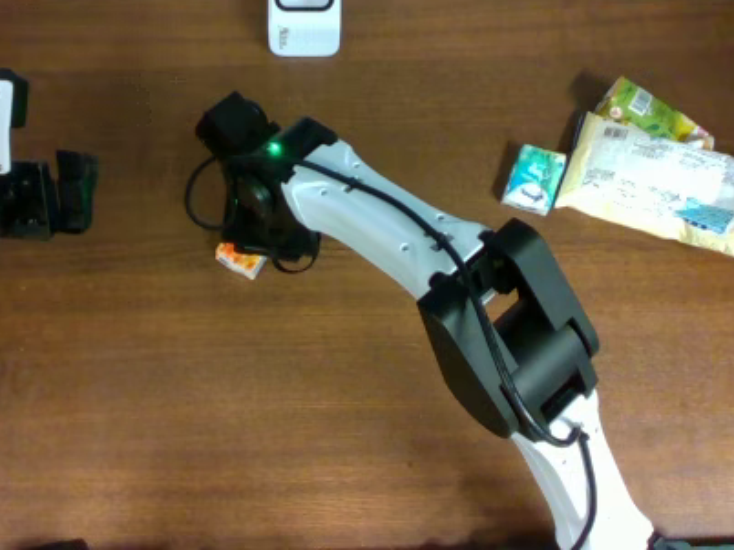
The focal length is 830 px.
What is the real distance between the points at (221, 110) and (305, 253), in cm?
18.1
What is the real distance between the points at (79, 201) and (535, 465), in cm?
40.2
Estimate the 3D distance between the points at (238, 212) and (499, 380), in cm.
38.5
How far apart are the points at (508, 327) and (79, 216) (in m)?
0.340
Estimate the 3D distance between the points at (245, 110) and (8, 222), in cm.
23.0
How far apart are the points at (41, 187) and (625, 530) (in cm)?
52.3
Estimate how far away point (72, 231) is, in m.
0.667
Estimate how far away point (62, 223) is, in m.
0.666
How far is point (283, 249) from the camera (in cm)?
84.2
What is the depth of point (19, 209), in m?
0.644
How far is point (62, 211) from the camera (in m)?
0.662
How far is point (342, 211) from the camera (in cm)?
61.4
